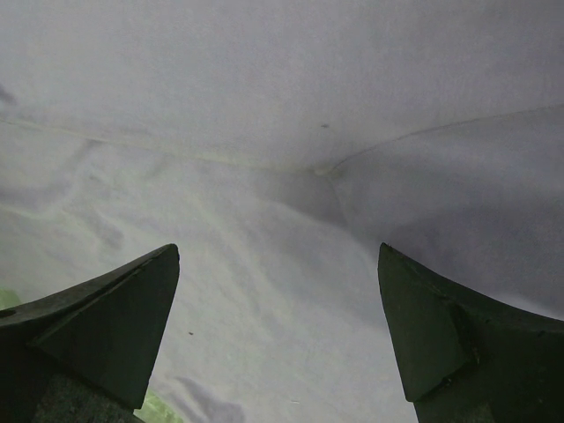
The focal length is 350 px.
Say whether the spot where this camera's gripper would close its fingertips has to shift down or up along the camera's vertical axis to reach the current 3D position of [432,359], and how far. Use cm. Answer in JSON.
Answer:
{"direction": "down", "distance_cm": 2.1}

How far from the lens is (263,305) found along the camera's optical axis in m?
0.22

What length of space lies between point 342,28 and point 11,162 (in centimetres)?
27.9

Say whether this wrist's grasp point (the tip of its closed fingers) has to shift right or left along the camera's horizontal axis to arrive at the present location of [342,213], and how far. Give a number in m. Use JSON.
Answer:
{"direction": "right", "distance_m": 0.031}

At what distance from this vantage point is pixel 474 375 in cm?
7.0

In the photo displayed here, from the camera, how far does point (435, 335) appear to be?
0.09 m

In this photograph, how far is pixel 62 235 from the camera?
11.27 inches

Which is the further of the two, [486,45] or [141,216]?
[141,216]

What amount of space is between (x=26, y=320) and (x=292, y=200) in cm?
12.2

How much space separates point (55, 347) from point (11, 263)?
372 millimetres

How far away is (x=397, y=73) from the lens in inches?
5.13

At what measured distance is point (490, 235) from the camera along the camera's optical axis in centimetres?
14.2

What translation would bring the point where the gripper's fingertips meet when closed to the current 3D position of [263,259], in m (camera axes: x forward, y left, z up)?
(0.051, 0.009, -0.010)

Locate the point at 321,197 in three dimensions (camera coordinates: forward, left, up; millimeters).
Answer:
(167, -15, 6)

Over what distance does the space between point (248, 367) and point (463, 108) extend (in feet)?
0.73

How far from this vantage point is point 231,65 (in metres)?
0.16

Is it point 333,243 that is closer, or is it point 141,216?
point 333,243

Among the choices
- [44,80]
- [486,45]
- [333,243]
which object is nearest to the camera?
[486,45]

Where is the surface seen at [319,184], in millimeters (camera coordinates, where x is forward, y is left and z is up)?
(164, -14, 12)

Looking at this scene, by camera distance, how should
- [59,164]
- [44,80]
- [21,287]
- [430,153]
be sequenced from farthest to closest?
1. [21,287]
2. [59,164]
3. [44,80]
4. [430,153]

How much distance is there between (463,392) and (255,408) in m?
0.24

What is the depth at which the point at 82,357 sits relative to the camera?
0.08 meters

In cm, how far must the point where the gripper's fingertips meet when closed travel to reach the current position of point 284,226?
3.6

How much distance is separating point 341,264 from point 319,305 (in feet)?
0.11

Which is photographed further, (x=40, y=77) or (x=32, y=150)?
(x=32, y=150)

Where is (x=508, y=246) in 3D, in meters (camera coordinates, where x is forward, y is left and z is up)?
(0.141, -0.090, -0.015)

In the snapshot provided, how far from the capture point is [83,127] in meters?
0.22
